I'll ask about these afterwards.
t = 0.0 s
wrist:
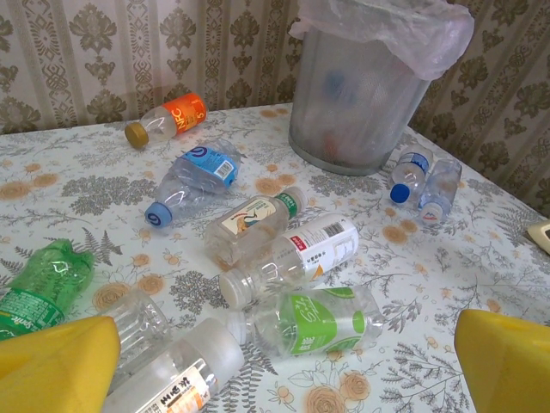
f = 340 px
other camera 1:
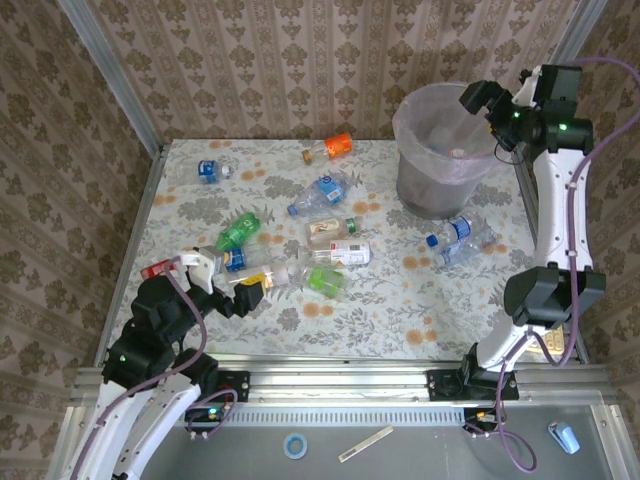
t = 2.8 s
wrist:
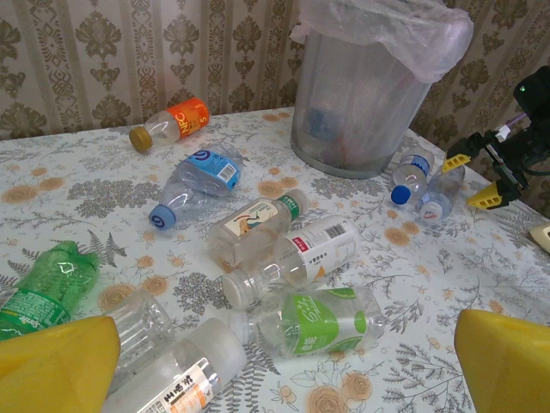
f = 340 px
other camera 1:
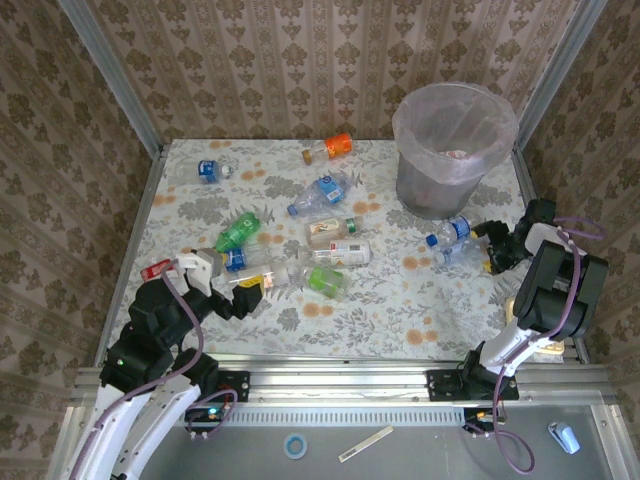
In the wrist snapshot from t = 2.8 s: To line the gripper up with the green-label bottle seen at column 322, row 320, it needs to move 4.2 cm right.
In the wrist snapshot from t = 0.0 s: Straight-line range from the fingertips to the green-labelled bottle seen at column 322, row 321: 25.1 cm.
